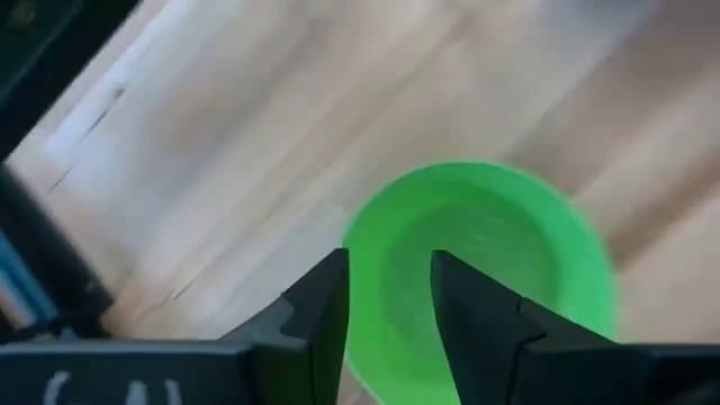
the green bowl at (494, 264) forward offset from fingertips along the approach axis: 96 mm.
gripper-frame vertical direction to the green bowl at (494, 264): Down.
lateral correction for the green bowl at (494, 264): Right.
